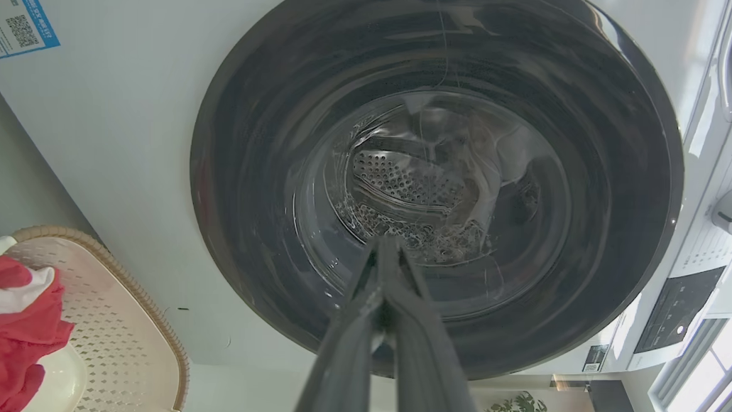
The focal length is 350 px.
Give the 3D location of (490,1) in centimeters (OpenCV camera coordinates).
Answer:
(9.3, -15.3, 26.3)

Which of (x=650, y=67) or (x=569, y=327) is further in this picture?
(x=569, y=327)

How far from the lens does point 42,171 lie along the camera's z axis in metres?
0.447

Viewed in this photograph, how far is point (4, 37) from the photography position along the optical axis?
34.8 cm

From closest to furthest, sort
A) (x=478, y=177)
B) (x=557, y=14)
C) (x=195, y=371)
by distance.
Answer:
1. (x=557, y=14)
2. (x=478, y=177)
3. (x=195, y=371)

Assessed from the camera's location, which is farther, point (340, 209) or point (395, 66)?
point (340, 209)

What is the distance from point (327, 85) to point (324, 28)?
0.044 metres

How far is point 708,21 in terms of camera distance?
0.262 metres

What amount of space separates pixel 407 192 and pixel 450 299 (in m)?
0.156

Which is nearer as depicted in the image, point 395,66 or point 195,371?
point 395,66

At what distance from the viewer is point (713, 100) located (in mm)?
294

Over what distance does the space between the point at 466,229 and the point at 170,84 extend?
342 millimetres

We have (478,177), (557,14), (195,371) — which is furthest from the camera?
(195,371)

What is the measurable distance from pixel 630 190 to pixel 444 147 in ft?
0.575

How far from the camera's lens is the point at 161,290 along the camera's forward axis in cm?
48.4

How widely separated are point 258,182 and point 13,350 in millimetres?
281

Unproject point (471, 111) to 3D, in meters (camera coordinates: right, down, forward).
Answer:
(0.098, -0.087, 0.322)

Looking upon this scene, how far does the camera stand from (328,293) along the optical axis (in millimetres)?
440

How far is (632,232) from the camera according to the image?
31.3cm

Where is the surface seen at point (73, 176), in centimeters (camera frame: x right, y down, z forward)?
(-34.3, -3.5, 41.2)

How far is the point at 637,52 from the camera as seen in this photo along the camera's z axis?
26.2 centimetres

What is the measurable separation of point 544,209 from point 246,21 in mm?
328

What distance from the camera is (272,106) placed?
319mm
